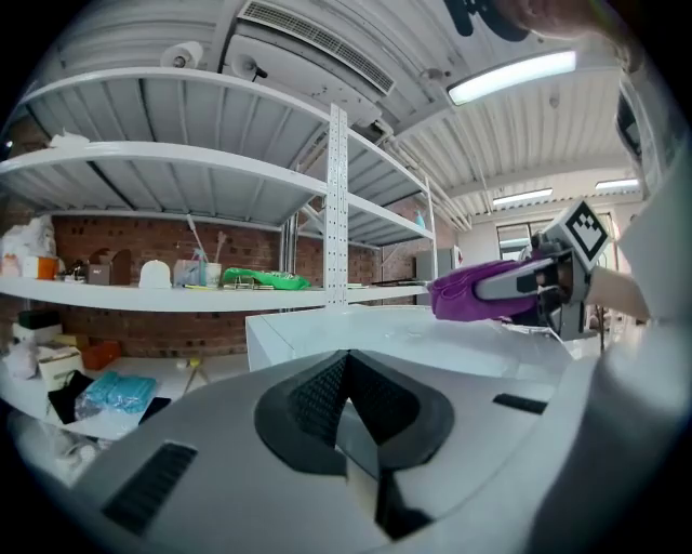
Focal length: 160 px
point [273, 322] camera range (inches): 10.6
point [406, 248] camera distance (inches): 88.5
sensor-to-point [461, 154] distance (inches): 71.7
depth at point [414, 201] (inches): 100.7
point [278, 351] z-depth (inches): 6.3
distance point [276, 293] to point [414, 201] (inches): 111.2
